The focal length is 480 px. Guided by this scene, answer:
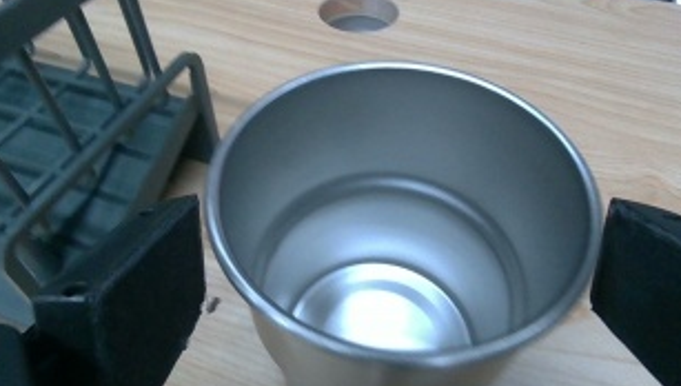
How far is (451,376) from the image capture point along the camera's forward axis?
0.077 metres

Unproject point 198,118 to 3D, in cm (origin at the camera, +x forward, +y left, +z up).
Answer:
(19.0, 5.5, 2.9)

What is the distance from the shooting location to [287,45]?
27.6cm

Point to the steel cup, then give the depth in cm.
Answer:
(398, 258), 15.5 cm

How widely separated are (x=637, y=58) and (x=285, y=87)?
241mm

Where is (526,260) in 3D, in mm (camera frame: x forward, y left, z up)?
(120, -47, -17)

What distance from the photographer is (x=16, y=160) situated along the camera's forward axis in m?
0.163

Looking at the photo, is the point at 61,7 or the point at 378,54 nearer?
the point at 61,7

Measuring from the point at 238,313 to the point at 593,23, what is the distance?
0.886 ft

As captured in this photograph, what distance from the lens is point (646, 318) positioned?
7.4 cm

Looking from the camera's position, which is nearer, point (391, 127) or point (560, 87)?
point (391, 127)

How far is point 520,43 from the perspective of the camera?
0.277 metres

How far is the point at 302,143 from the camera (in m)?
0.128

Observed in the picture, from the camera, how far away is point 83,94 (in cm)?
18.6

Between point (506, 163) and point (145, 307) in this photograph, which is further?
point (506, 163)

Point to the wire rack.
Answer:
[14, 125]

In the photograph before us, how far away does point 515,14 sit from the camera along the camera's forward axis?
298mm

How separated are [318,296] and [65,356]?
9.8 centimetres

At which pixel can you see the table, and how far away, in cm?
(646, 78), 25.5 cm

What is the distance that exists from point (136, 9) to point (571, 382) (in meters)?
0.176
